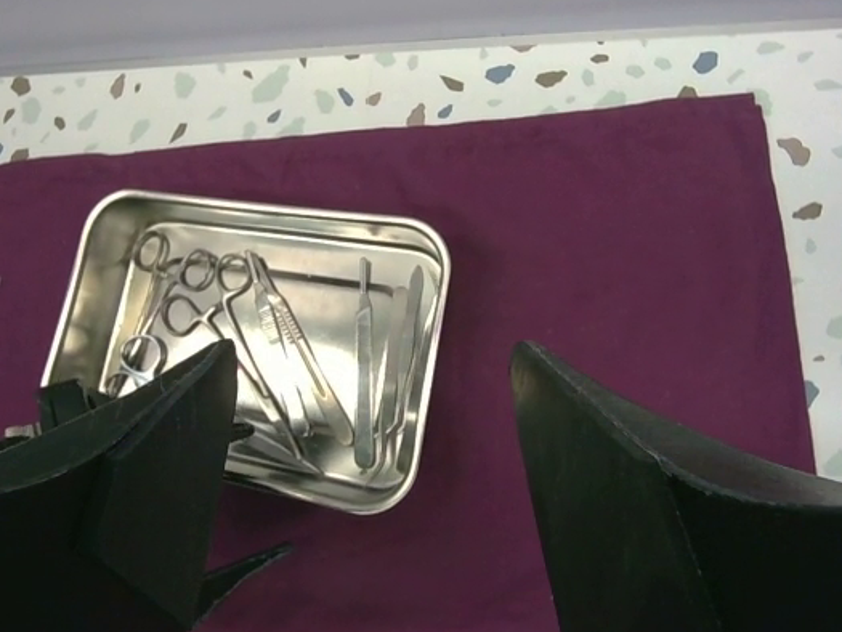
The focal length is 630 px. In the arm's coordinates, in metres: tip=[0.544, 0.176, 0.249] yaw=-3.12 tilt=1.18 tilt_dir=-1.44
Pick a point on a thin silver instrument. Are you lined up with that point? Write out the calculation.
Thin silver instrument: pixel (363, 320)
Spot straight below the gripper: (479, 423)
Error right in the image ≈ -0.068 m
Error up in the image ≈ 0.063 m
Image right, in the arm's axes = (cos(yaw), sin(yaw)) = (cos(-3.12), sin(-3.12)) = (-1.000, -0.022)
Image up, in the arm's axes = (-sin(yaw), cos(yaw)) = (0.022, -1.000)
Move = error right × image right + error up × image up = -0.068 × (-1.000, -0.022) + 0.063 × (0.022, -1.000) = (0.069, -0.062) m
Goal = tip + move = (0.544, 0.176) + (0.069, -0.062) = (0.613, 0.114) m
Length of the move = √(0.069² + (-0.062)²) = 0.093 m
Lined up (within 0.02 m)? 0.093 ≥ 0.02, so no
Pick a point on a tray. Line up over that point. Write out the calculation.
Tray: pixel (313, 251)
Spot straight below the gripper: (479, 423)
Error right in the image ≈ -0.101 m
Error up in the image ≈ 0.110 m
Image right, in the arm's axes = (cos(yaw), sin(yaw)) = (cos(-3.12), sin(-3.12)) = (-1.000, -0.022)
Image up, in the arm's axes = (-sin(yaw), cos(yaw)) = (0.022, -1.000)
Move = error right × image right + error up × image up = -0.101 × (-1.000, -0.022) + 0.110 × (0.022, -1.000) = (0.103, -0.108) m
Goal = tip + move = (0.544, 0.176) + (0.103, -0.108) = (0.647, 0.068) m
Length of the move = √(0.103² + (-0.108)²) = 0.149 m
Lined up to begin with (within 0.02 m)? 0.149 ≥ 0.02, so no
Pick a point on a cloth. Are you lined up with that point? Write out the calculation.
Cloth: pixel (613, 238)
Spot straight below the gripper: (479, 423)
Error right in the image ≈ 0.081 m
Error up in the image ≈ 0.102 m
Image right, in the arm's axes = (cos(yaw), sin(yaw)) = (cos(-3.12), sin(-3.12)) = (-1.000, -0.022)
Image up, in the arm's axes = (-sin(yaw), cos(yaw)) = (0.022, -1.000)
Move = error right × image right + error up × image up = 0.081 × (-1.000, -0.022) + 0.102 × (0.022, -1.000) = (-0.079, -0.104) m
Goal = tip + move = (0.544, 0.176) + (-0.079, -0.104) = (0.465, 0.072) m
Length of the move = √((-0.079)² + (-0.104)²) = 0.131 m
Lined up (within 0.02 m)? 0.131 ≥ 0.02, so no
